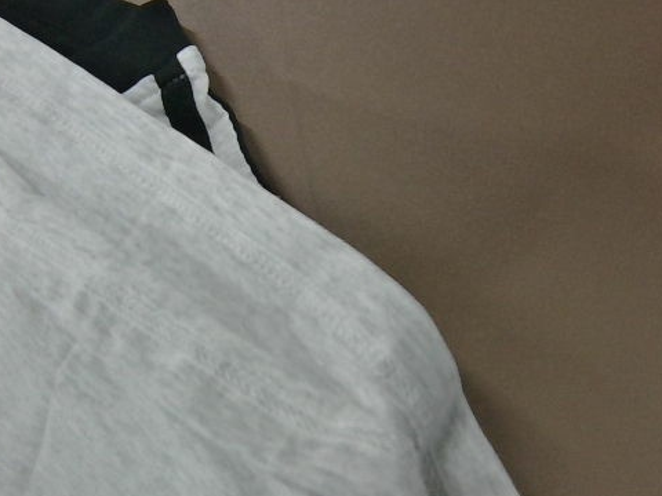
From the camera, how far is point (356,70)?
0.212 metres
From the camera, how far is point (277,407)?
0.188 metres
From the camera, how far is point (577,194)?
0.202 metres
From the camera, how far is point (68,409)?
0.218 metres
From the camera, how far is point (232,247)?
0.199 metres
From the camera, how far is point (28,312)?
0.221 metres
